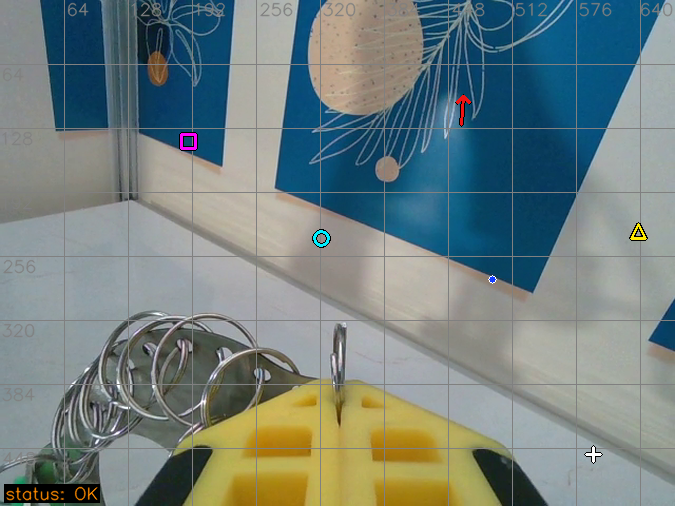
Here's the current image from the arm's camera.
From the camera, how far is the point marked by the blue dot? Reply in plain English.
Around 52.6 centimeters.
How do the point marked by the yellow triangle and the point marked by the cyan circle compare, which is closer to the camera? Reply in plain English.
That would be the point marked by the yellow triangle.
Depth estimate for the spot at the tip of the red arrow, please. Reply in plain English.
I'd say 48.6 centimeters.
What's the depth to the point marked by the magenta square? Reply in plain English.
Estimated at 76.8 centimeters.
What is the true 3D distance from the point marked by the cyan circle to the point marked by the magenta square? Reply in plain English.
About 33.1 centimeters, straight-line.
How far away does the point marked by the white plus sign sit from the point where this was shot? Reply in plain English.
It's roughly 45.4 centimeters from the lens.
